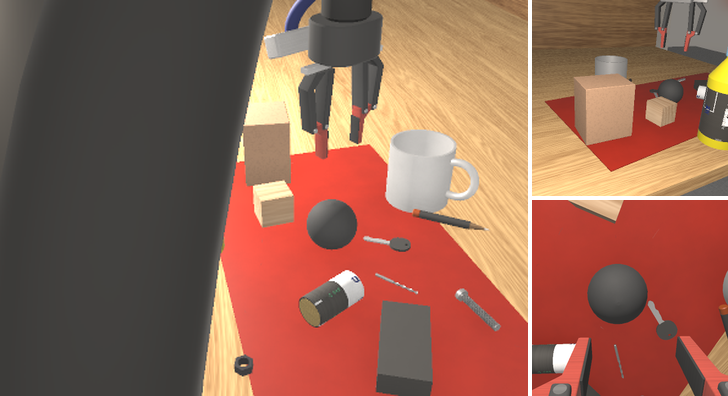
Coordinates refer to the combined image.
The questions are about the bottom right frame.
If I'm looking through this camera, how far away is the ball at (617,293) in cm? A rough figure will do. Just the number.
17
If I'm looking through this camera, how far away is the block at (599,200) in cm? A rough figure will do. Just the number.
16
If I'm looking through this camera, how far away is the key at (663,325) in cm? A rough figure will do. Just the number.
24
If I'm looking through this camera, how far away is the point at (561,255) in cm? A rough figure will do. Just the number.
21
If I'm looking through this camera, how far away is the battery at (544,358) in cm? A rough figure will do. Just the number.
21
